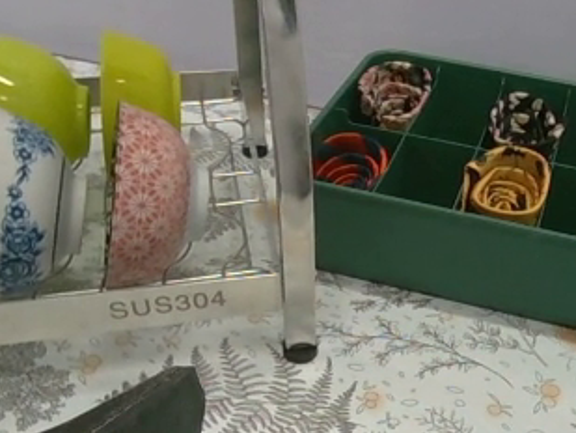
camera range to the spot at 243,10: 59.1 centimeters
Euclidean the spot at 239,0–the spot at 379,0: 18.9 centimeters
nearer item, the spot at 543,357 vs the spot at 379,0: The spot at 543,357
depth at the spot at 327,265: 55.0 centimeters
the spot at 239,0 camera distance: 58.7 centimeters
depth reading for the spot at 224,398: 45.9 centimeters
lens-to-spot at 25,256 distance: 44.4 centimeters
